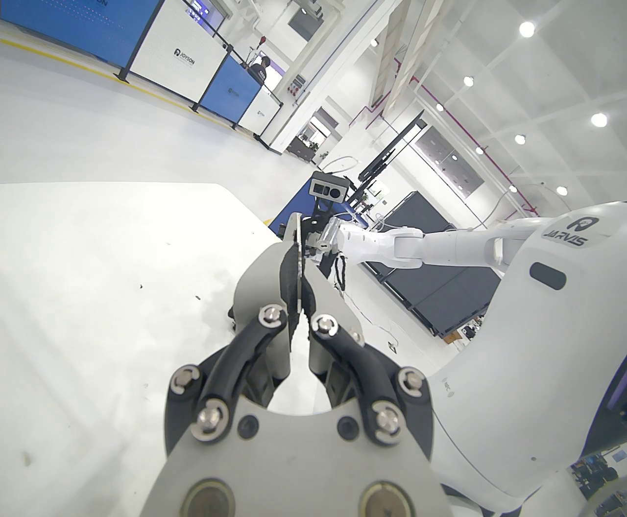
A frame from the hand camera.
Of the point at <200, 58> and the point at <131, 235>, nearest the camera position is the point at <131, 235>.
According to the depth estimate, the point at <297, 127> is 18.4 ft from the camera.
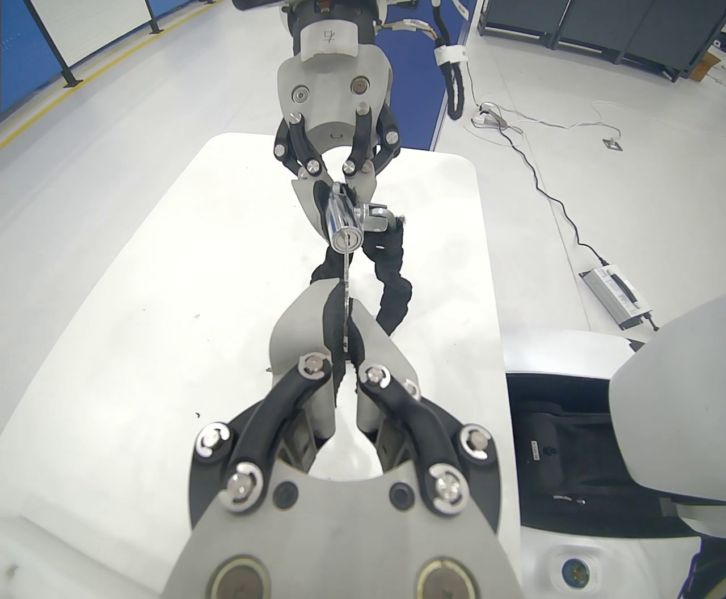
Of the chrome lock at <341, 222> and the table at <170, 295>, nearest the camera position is the chrome lock.
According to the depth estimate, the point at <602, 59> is 9.0 ft from the camera.
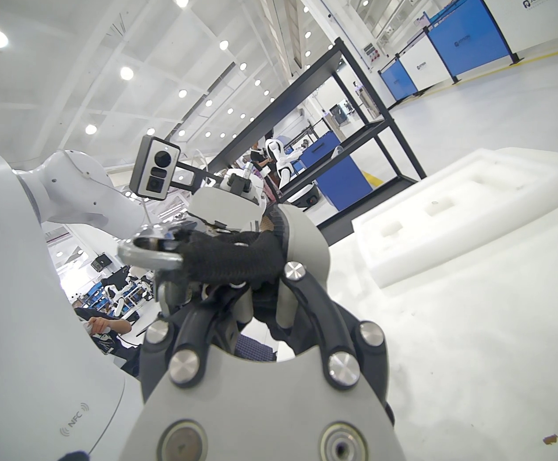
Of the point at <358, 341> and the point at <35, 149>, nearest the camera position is the point at <358, 341>.
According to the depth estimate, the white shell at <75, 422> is 0.7 ft from the camera.
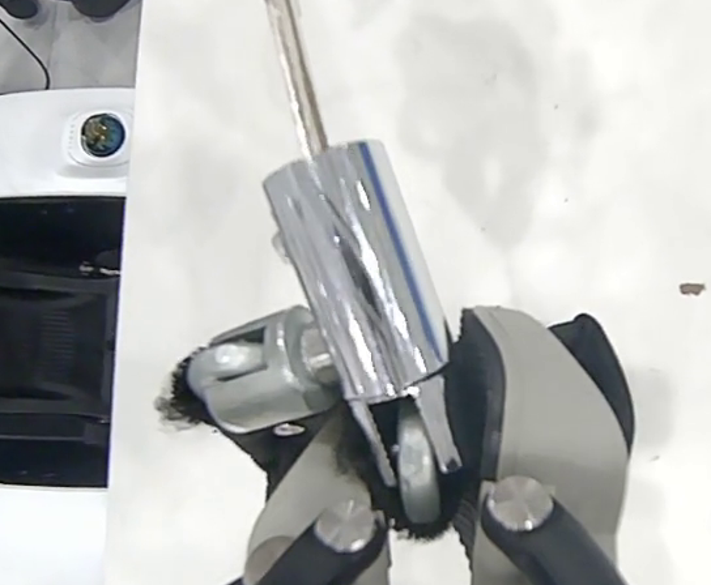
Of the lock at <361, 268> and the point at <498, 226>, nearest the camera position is the lock at <361, 268>.
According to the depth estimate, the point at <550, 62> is 1.0 ft from the camera.
